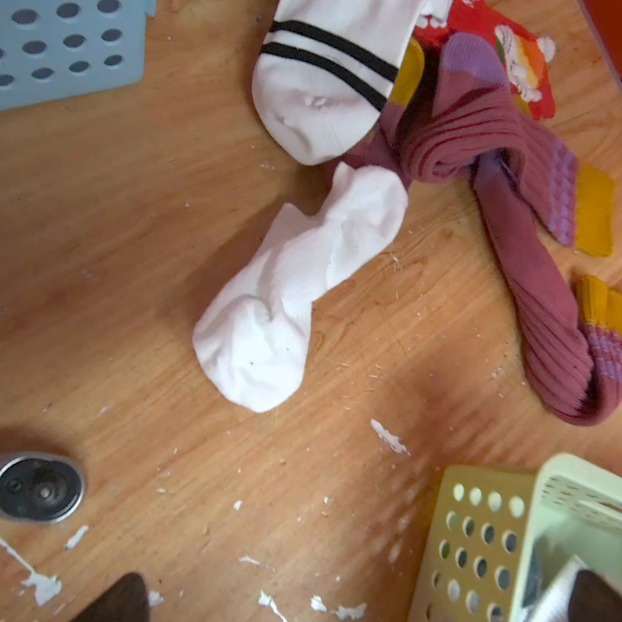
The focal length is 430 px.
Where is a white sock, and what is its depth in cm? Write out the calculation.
Pixel: (252, 331)
Opposite edges: (222, 394), (368, 166)
Apparent size = sqrt((368 - 222)**2 + (394 - 166)**2) = 271 px
Actual size ~ 12.8 cm
Distance = focal length * actual size / apparent size = 430 * 12.8 / 271 = 20.3 cm
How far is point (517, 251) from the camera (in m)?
0.292
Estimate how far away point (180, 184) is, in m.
0.225
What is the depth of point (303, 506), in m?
0.230
